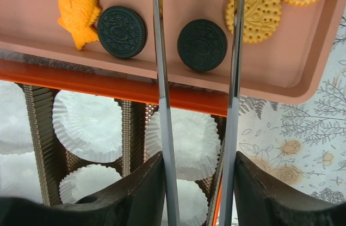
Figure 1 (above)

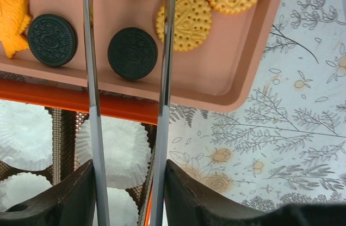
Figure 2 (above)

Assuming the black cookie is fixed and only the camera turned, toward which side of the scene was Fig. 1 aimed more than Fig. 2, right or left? left
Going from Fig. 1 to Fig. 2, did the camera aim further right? yes
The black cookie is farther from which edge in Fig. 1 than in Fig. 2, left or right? left
